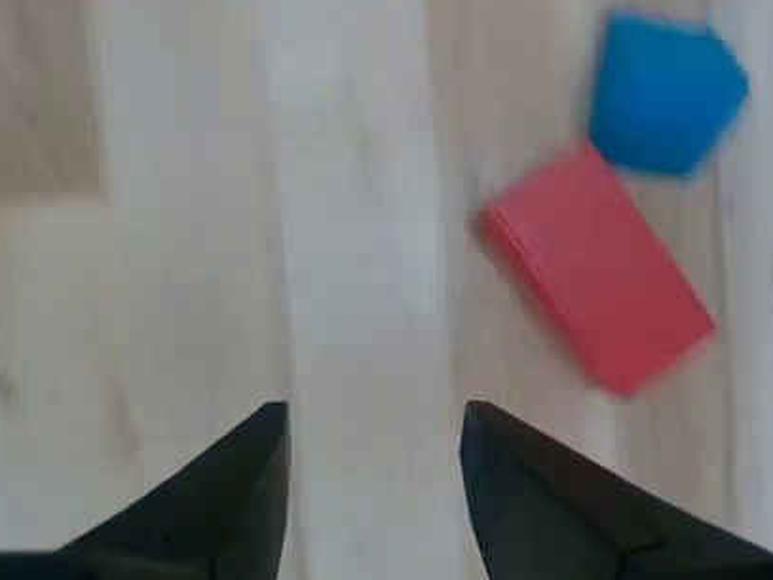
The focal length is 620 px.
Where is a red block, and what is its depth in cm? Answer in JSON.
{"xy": [566, 227], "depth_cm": 14.8}
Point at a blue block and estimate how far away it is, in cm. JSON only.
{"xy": [673, 90], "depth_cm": 14.6}
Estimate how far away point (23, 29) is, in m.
0.157
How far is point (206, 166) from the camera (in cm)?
16.0
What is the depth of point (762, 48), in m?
0.158
